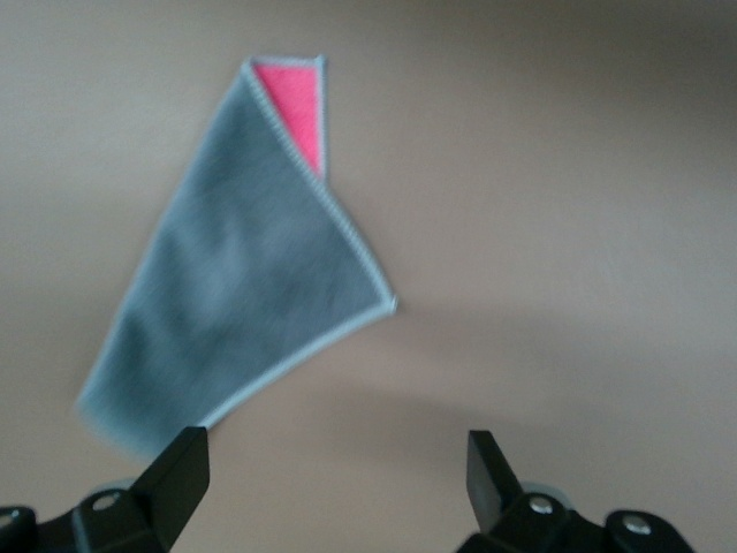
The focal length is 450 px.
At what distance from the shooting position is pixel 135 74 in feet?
0.939

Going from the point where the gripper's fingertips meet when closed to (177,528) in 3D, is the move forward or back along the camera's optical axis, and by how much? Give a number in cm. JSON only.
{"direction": "back", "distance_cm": 3.8}

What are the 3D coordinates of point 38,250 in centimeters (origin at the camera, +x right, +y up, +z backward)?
(-22.3, 1.9, -29.6)

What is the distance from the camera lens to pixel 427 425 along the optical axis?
0.308 metres

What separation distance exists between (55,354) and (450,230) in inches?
11.10

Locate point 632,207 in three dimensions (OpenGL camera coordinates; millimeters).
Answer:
(175, 47, -296)

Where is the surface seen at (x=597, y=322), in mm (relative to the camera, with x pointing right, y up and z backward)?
(154, -30, -302)

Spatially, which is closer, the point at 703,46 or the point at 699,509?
the point at 703,46

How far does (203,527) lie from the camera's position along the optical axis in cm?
31.5

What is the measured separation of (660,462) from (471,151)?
0.834 feet

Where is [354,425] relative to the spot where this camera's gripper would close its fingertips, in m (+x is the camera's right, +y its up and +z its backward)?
(-0.001, -0.042, -0.145)

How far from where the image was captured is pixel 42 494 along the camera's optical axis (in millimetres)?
311

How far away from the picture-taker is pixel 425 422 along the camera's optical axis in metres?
0.308

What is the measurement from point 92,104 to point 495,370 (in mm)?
321

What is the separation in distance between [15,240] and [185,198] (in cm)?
12.1

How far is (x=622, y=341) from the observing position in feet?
0.995

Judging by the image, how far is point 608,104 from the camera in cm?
29.0

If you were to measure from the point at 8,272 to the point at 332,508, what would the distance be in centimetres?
27.4

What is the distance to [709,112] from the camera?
0.291 m

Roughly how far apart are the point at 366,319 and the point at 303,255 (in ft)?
0.197

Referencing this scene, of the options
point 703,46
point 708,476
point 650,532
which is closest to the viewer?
point 650,532

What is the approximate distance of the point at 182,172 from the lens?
292mm

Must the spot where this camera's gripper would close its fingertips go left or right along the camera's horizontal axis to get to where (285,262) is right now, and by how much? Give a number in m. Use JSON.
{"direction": "left", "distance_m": 0.046}

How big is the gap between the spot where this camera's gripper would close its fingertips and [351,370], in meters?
0.142

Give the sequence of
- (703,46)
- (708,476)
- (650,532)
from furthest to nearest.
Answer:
(708,476), (703,46), (650,532)
